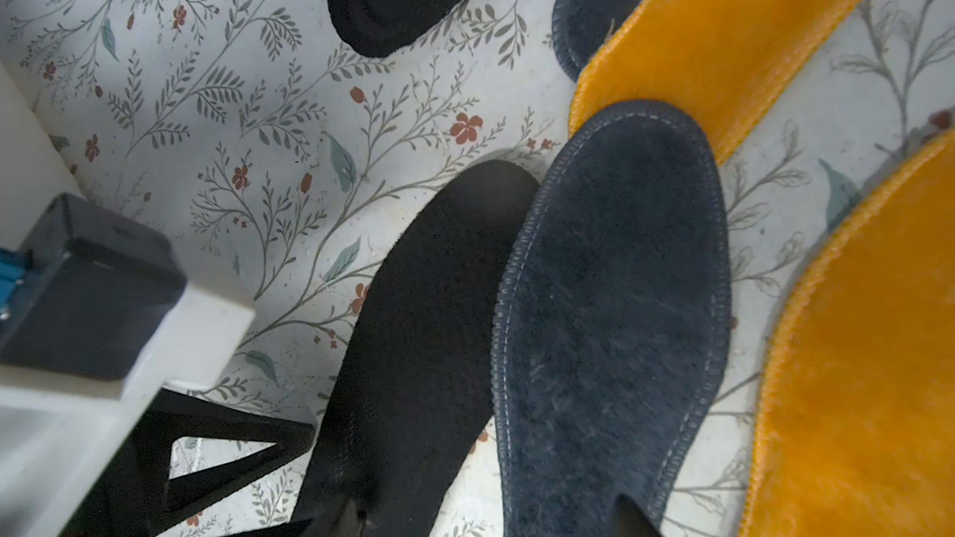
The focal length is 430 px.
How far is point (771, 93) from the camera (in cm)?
14.7
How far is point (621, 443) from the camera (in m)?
0.159
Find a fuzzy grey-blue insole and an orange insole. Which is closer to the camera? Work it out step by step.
Fuzzy grey-blue insole: at (609, 298), depth ≈ 16.1 cm
Orange insole: at (922, 365), depth ≈ 13.0 cm
Depths: 13.0 < 16.1
Closer to the camera: orange insole
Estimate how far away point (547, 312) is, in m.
0.169
